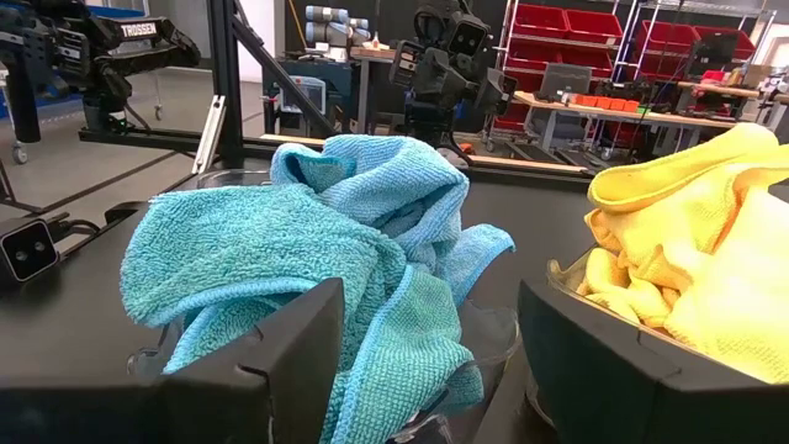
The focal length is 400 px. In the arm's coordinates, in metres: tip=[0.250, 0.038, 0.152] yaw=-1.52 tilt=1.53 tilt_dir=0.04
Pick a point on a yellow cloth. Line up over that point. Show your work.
Yellow cloth: at (688, 221)
Spot straight below the gripper: below the picture
Error right in the picture ≈ 0.188 m
Error up in the picture ≈ 0.153 m
Picture right, in the arm's axes = (cos(yaw), sin(yaw)) = (cos(-1.52), sin(-1.52)) = (0.051, -0.999)
Picture up, in the arm's axes = (-sin(yaw), cos(yaw)) = (0.999, 0.051)
Move = error right * picture right + error up * picture up = 0.188 * (0.051, -0.999) + 0.153 * (0.999, 0.051) = (0.162, -0.180) m
Goal = tip + move = (0.250, 0.038) + (0.162, -0.180) = (0.412, -0.142) m
Distance to move = sqrt(0.162^2 + (-0.180)^2) = 0.242 m
Lined up before moving (within 0.02 m)? 0.242 >= 0.02, so no
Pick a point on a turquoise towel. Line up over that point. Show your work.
Turquoise towel: at (237, 246)
Spot straight below the gripper: below the picture
Error right in the picture ≈ -0.086 m
Error up in the picture ≈ 0.082 m
Picture right, in the arm's axes = (cos(yaw), sin(yaw)) = (cos(-1.52), sin(-1.52)) = (0.051, -0.999)
Picture up, in the arm's axes = (-sin(yaw), cos(yaw)) = (0.999, 0.051)
Move = error right * picture right + error up * picture up = -0.086 * (0.051, -0.999) + 0.082 * (0.999, 0.051) = (0.078, 0.090) m
Goal = tip + move = (0.250, 0.038) + (0.078, 0.090) = (0.328, 0.128) m
Distance to move = sqrt(0.078^2 + 0.090^2) = 0.119 m
Lined up before moving (within 0.02 m)? 0.119 >= 0.02, so no
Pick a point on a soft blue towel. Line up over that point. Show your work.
Soft blue towel: at (382, 178)
Spot straight below the gripper: below the picture
Error right in the picture ≈ -0.017 m
Error up in the picture ≈ 0.119 m
Picture right, in the arm's axes = (cos(yaw), sin(yaw)) = (cos(-1.52), sin(-1.52)) = (0.051, -0.999)
Picture up, in the arm's axes = (-sin(yaw), cos(yaw)) = (0.999, 0.051)
Move = error right * picture right + error up * picture up = -0.017 * (0.051, -0.999) + 0.119 * (0.999, 0.051) = (0.118, 0.023) m
Goal = tip + move = (0.250, 0.038) + (0.118, 0.023) = (0.368, 0.061) m
Distance to move = sqrt(0.118^2 + 0.023^2) = 0.120 m
Lined up before moving (within 0.02 m)? 0.120 >= 0.02, so no
